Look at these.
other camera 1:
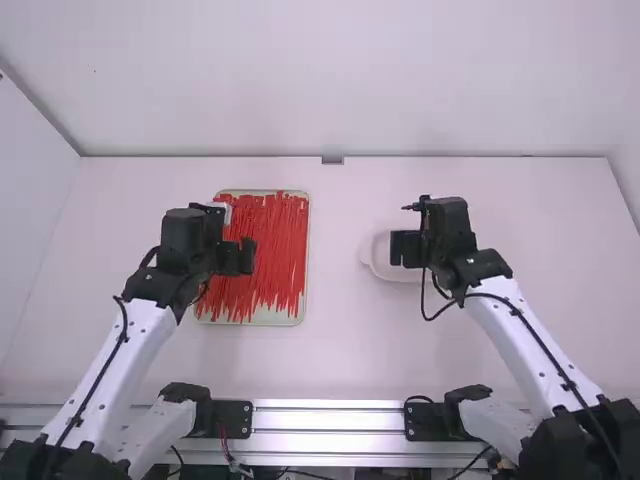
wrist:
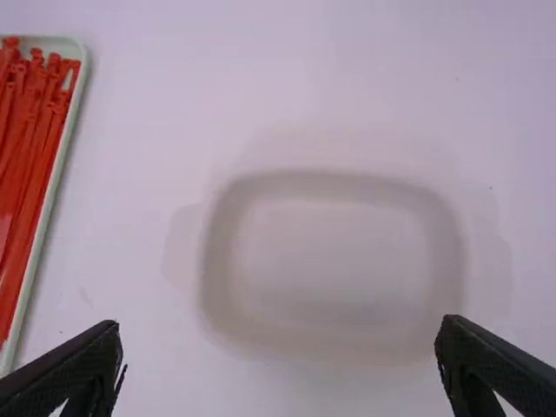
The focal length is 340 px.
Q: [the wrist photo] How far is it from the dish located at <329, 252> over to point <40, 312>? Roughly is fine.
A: 25 cm
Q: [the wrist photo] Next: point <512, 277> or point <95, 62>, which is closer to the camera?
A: point <512, 277>
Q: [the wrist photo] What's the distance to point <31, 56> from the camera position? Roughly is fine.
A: 35 cm
